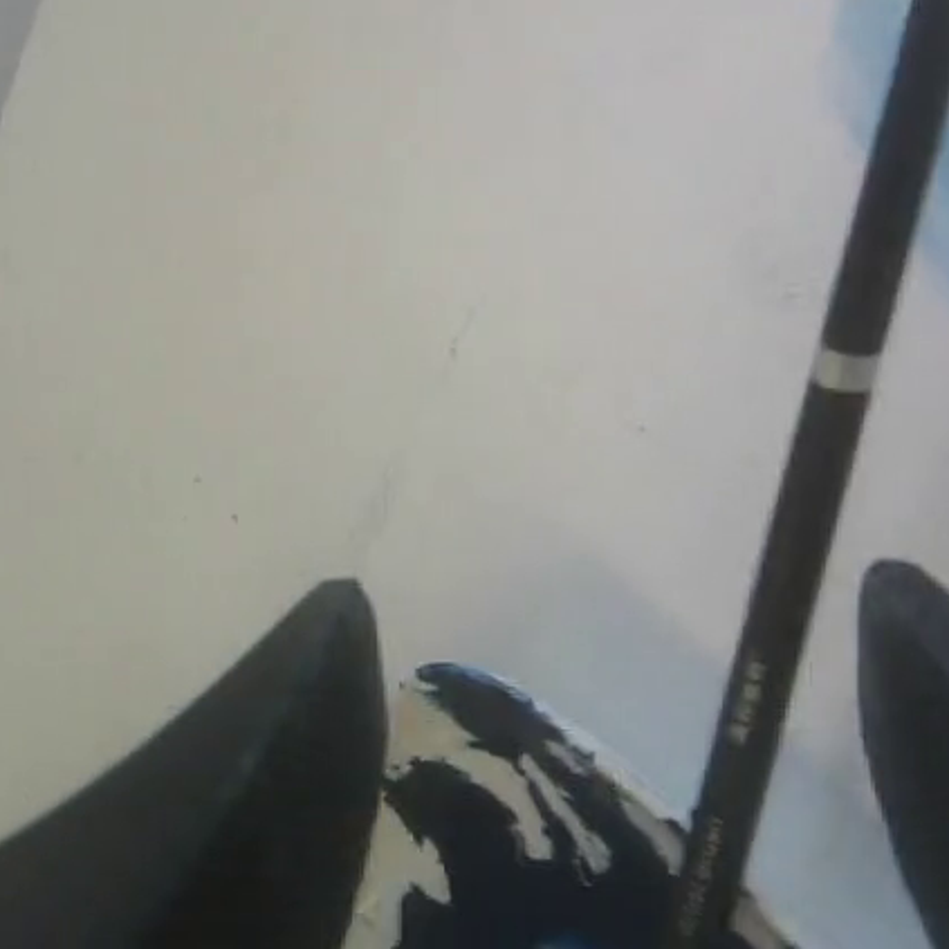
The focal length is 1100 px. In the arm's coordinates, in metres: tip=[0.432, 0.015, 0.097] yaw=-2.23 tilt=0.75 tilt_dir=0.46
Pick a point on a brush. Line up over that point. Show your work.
Brush: pixel (844, 369)
Going straight down, the gripper lands at: (924, 534)
Error right in the image ~ -0.015 m
Error up in the image ~ 0.028 m
Image right, in the arm's axes = (cos(yaw), sin(yaw)) = (cos(-2.23), sin(-2.23)) = (-0.612, -0.790)
Image up, in the arm's axes = (-sin(yaw), cos(yaw)) = (0.790, -0.612)
Move = error right * image right + error up * image up = -0.015 * (-0.612, -0.790) + 0.028 * (0.790, -0.612) = (0.031, -0.005) m
New position = tip + move = (0.432, 0.015) + (0.031, -0.005) = (0.463, 0.010) m
Distance to move = sqrt(0.031**2 + (-0.005)**2) = 0.031 m
Lined up to begin with (within 0.02 m)? 0.031 >= 0.02, so no
